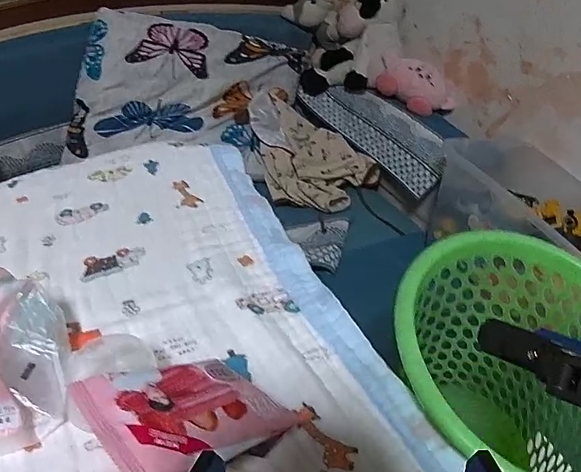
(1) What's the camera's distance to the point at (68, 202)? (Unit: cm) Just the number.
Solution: 41.8
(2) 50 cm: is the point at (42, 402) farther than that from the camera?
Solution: No.
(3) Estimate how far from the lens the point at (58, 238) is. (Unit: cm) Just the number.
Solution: 37.1
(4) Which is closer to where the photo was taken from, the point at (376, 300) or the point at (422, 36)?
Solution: point at (376, 300)
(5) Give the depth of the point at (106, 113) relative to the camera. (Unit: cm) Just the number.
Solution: 100.0
